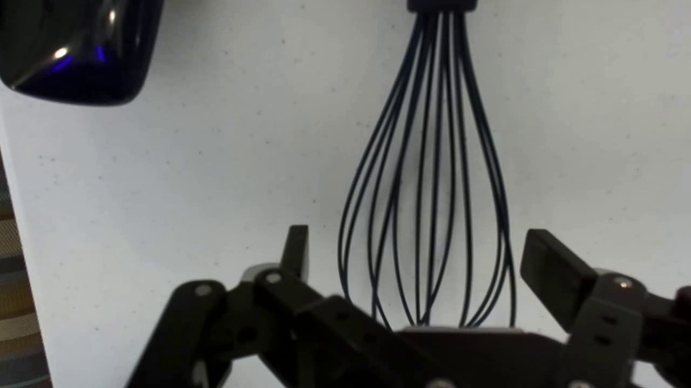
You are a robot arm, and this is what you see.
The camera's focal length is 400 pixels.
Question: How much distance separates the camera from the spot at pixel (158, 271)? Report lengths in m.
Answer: I'd estimate 0.189 meters.

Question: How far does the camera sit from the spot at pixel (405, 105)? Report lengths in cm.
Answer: 15.9 centimeters.

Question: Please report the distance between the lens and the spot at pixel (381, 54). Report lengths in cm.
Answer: 15.0 centimeters, roughly.

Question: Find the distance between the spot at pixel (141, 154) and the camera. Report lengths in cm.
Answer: It's about 16.4 centimeters away.

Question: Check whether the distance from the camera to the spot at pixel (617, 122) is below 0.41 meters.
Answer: Yes.

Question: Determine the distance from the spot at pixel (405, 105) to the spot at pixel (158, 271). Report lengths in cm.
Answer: About 13.7 centimeters.

